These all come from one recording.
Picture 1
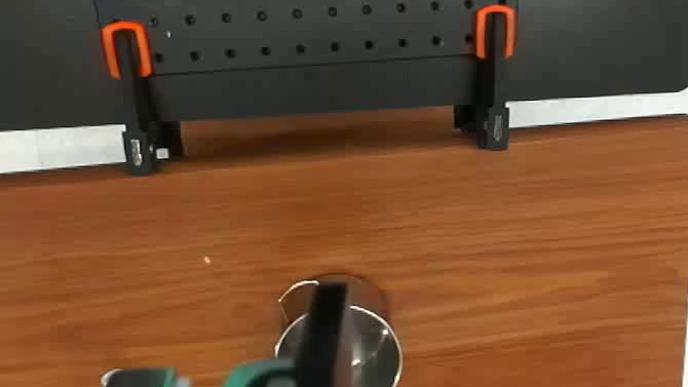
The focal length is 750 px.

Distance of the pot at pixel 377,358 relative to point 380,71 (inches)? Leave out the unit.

8.7

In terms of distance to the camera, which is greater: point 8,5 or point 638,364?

point 638,364

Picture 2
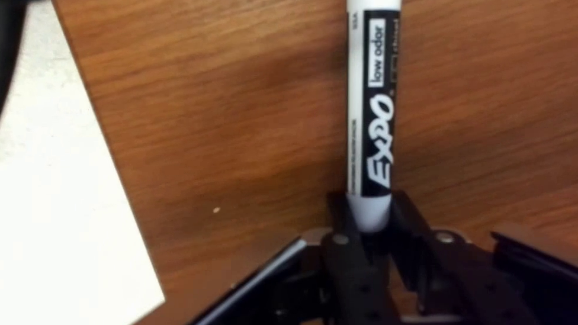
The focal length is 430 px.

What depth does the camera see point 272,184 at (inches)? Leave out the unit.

6.9

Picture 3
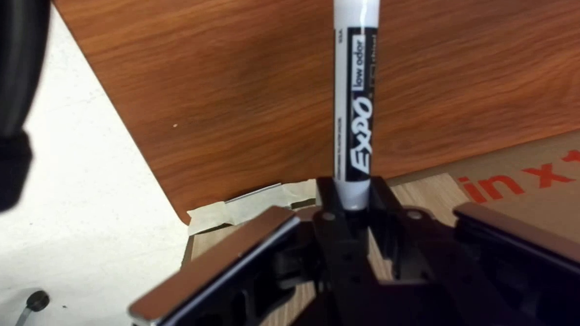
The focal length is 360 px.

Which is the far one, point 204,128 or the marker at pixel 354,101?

point 204,128

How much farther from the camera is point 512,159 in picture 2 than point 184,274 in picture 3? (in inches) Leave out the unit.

2.8

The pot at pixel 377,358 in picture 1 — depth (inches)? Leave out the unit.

22.9

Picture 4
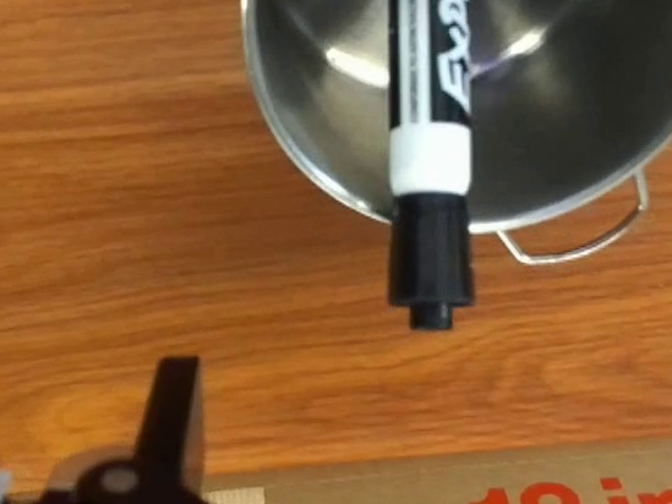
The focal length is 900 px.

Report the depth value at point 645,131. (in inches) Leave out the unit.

7.3

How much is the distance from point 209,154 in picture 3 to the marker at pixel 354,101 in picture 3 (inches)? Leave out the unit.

6.3

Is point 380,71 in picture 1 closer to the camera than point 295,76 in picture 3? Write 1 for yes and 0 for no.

0

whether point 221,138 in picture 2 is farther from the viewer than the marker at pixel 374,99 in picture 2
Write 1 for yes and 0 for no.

1

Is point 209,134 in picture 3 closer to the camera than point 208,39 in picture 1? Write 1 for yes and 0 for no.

1

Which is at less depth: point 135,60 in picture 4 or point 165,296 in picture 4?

point 135,60 in picture 4

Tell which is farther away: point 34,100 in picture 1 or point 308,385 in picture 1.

point 34,100 in picture 1

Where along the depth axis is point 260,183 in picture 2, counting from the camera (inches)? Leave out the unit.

6.9

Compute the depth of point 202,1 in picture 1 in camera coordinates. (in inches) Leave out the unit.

21.7

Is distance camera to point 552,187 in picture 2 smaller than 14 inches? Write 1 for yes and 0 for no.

1

